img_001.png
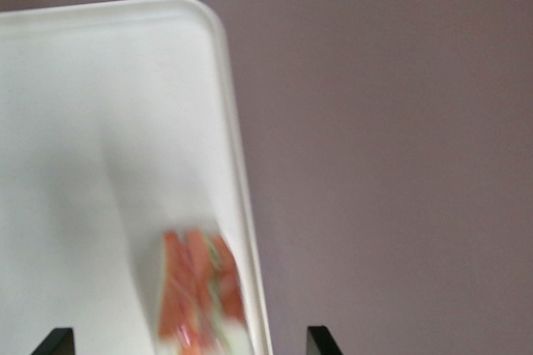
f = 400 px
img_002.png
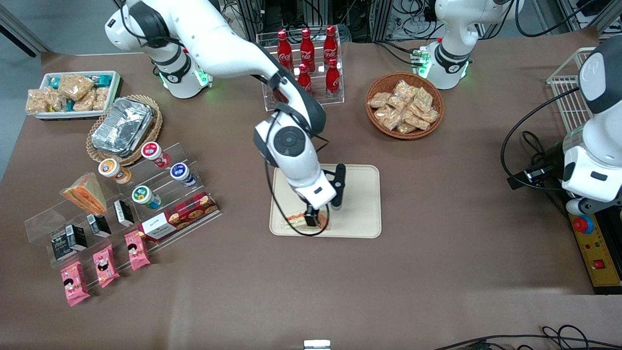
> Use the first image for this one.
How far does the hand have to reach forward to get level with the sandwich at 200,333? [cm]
10.7
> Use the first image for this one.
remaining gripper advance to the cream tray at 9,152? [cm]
14.8
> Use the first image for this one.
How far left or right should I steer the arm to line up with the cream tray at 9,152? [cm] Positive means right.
-14.7
